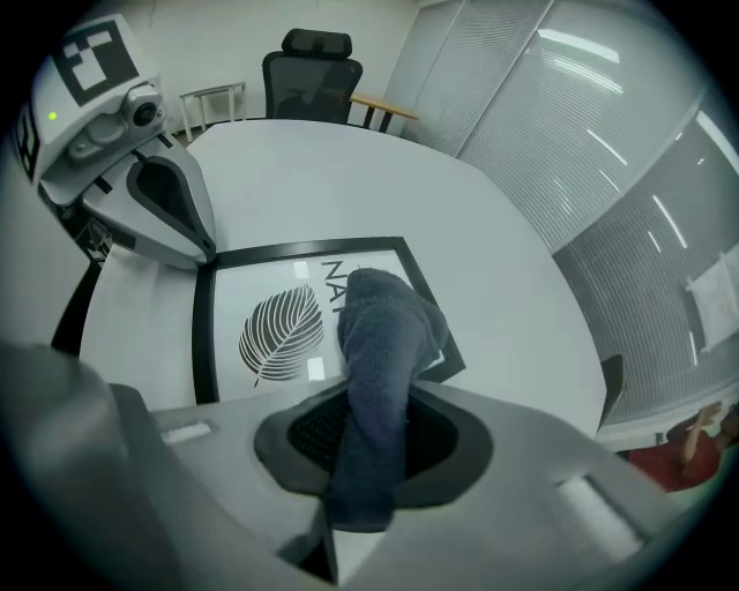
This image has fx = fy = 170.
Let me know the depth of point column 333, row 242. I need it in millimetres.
Somewhere near 170 mm.
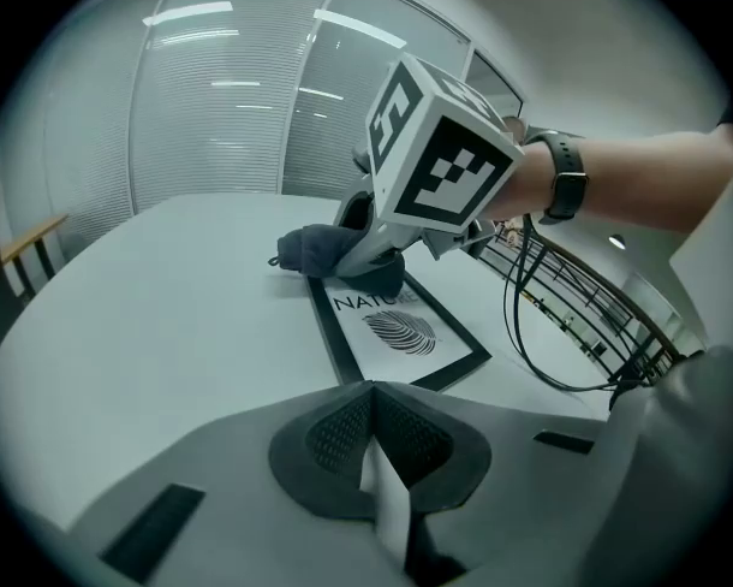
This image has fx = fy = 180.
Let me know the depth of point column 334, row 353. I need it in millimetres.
Somewhere near 132 mm.
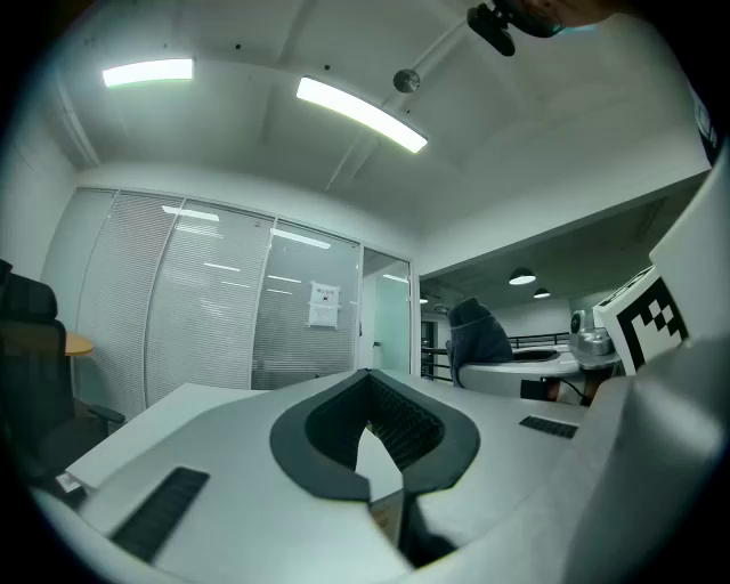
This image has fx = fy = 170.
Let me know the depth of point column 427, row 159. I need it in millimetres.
Somewhere near 2314 mm.
